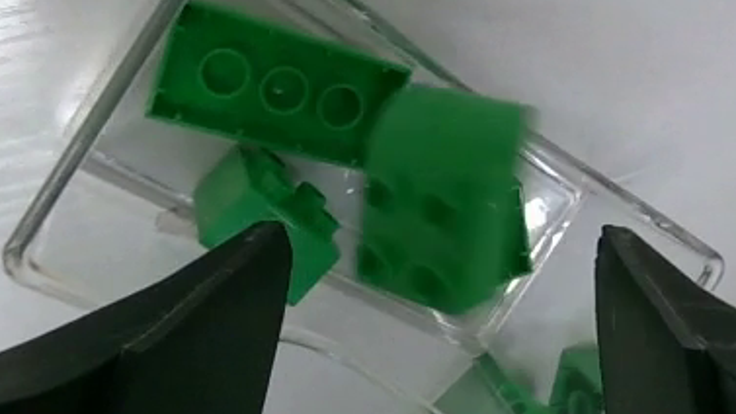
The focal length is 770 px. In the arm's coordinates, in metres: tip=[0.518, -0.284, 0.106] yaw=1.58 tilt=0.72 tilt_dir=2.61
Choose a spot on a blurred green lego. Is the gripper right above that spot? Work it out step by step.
Blurred green lego: at (442, 202)
Spot straight below the gripper: (341, 160)
Gap right in the image: about 0.021 m
Gap up in the image: about -0.008 m
Image right, in the arm's axes = (cos(yaw), sin(yaw)) = (cos(1.58), sin(1.58)) = (-0.009, 1.000)
Image up, in the arm's axes = (-sin(yaw), cos(yaw)) = (-1.000, -0.009)
Move = gap right * image right + gap up * image up = 0.021 * (-0.009, 1.000) + (-0.008) * (-1.000, -0.009) = (0.008, 0.021) m
Target = tip + move = (0.518, -0.284) + (0.008, 0.021) = (0.526, -0.263) m
Distance to move = sqrt(0.008^2 + 0.021^2) = 0.022 m
Lined up (within 0.02 m)? 0.022 >= 0.02, so no
